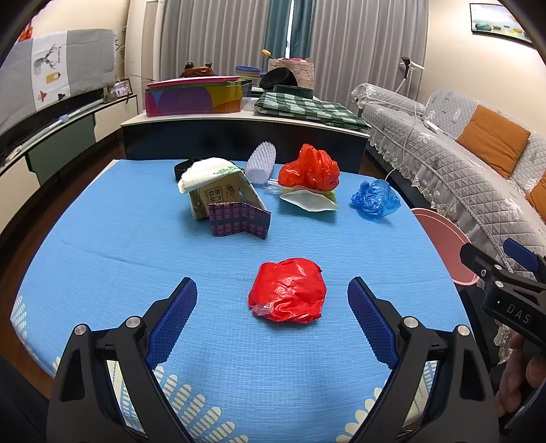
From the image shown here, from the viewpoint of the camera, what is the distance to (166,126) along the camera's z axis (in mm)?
384

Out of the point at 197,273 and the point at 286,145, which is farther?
the point at 286,145

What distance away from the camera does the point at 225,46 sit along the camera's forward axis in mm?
1510

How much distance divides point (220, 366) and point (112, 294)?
0.483 feet

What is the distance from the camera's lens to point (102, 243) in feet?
0.745

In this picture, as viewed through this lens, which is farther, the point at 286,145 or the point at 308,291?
the point at 286,145

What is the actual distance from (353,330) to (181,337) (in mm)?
170

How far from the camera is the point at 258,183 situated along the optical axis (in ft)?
1.182

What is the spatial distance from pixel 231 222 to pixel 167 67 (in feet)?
7.796

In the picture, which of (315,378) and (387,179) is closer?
(315,378)

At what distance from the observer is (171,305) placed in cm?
8.2

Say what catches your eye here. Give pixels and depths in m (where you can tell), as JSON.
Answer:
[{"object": "tissue box", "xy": [218, 191], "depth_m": 0.283}, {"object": "white-green wrapper", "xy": [309, 201], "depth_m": 0.303}, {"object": "crumpled red plastic bag", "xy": [287, 290], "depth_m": 0.189}, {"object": "blue plastic bag", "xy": [375, 198], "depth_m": 0.325}, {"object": "low cabinet", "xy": [238, 130], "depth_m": 0.397}, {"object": "white foam net", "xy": [260, 163]}]

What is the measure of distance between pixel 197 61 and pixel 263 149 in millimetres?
2089

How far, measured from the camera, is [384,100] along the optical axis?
1386 millimetres

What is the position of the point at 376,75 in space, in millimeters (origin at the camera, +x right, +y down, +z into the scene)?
(1120, -1589, 1650)

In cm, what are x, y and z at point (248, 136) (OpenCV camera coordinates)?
(-5.1, -17.7, 40.6)

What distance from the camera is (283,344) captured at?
0.171 m

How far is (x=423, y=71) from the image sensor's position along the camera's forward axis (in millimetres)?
1430
